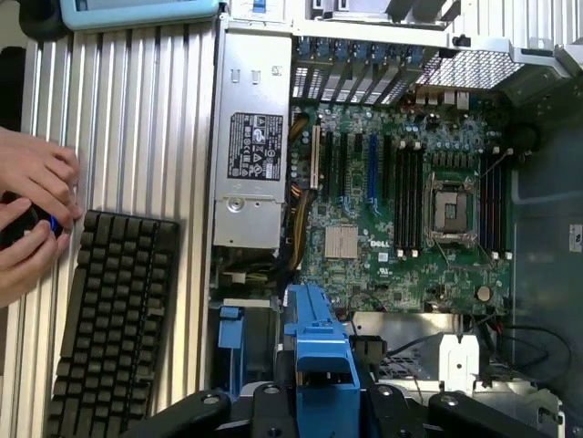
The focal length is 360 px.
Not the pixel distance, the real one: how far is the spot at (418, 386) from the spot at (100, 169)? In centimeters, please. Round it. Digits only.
50

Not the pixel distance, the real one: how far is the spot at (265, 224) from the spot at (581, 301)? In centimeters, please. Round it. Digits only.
36

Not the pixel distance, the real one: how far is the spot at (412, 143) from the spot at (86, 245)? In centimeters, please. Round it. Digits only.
46

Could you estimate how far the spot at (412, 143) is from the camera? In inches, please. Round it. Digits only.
19

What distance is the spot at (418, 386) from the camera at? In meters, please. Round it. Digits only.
0.41

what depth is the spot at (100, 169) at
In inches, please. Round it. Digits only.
20

